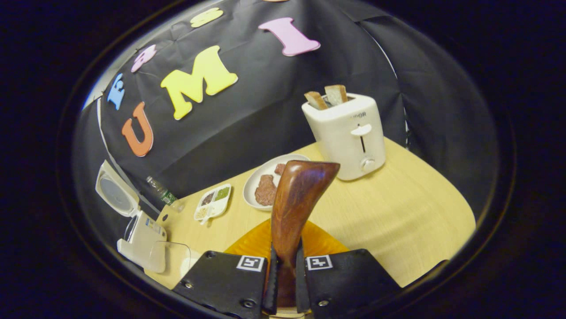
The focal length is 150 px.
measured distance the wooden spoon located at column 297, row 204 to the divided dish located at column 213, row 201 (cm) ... 44
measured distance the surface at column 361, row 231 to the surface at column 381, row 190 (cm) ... 10
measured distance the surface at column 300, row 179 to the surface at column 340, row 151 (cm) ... 19
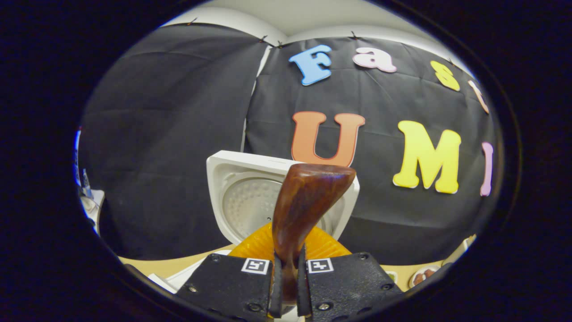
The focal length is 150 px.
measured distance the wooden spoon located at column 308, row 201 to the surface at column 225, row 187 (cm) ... 16
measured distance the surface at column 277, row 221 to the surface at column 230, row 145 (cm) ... 66
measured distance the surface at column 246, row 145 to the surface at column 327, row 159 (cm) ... 40
